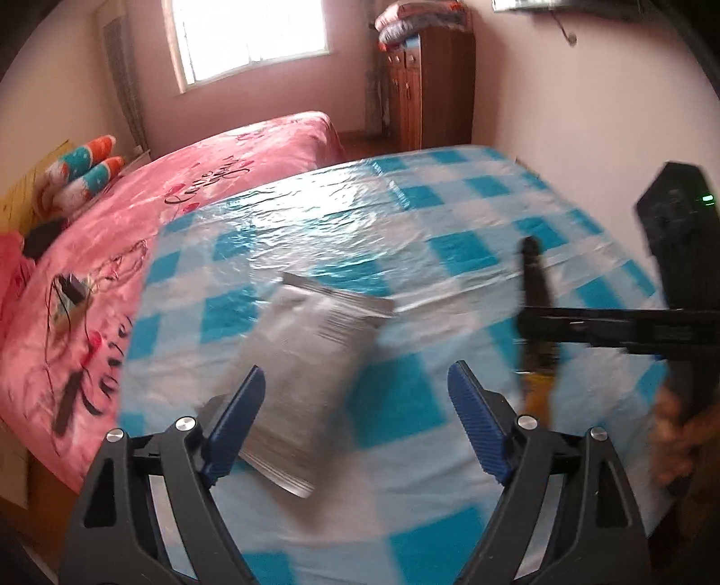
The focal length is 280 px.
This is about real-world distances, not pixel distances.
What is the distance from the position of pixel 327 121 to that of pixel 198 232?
3.992ft

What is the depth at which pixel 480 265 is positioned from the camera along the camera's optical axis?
0.24m

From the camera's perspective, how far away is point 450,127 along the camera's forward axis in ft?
4.14

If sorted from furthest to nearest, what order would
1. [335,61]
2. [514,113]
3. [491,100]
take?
[335,61]
[491,100]
[514,113]

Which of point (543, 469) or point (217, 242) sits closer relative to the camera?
point (543, 469)

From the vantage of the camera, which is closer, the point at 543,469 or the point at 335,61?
the point at 543,469

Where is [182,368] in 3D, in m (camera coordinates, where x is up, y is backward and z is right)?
(-0.063, -0.194, -0.147)

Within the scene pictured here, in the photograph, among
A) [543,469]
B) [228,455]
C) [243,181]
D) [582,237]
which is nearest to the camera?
[543,469]

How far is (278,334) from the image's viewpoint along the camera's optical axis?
0.18 m

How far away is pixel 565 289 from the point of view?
0.20m

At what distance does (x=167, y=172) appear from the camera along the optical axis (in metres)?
0.96

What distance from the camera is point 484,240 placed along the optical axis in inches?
10.24

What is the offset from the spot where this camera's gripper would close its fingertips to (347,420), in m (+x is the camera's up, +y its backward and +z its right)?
(-0.044, -0.029, -0.005)

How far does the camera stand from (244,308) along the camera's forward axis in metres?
0.23

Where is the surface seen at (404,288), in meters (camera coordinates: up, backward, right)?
(0.004, -0.227, 0.040)

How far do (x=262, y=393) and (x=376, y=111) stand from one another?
2517 millimetres

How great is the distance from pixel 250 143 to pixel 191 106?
174.9 centimetres

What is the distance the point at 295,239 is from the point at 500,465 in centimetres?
27.6

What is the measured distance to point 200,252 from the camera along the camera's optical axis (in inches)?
11.83

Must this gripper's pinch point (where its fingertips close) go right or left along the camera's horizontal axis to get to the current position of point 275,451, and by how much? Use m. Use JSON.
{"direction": "left", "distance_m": 0.047}

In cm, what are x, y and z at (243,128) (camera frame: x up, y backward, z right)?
(93.6, -127.5, -63.7)

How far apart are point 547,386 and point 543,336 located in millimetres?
29

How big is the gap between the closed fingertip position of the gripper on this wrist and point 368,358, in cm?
5.9

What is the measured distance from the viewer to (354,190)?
348 millimetres

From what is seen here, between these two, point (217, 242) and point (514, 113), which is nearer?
point (217, 242)

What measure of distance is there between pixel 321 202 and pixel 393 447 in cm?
29.2

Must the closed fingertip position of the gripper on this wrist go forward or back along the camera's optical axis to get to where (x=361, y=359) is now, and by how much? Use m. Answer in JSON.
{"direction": "forward", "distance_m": 0.042}
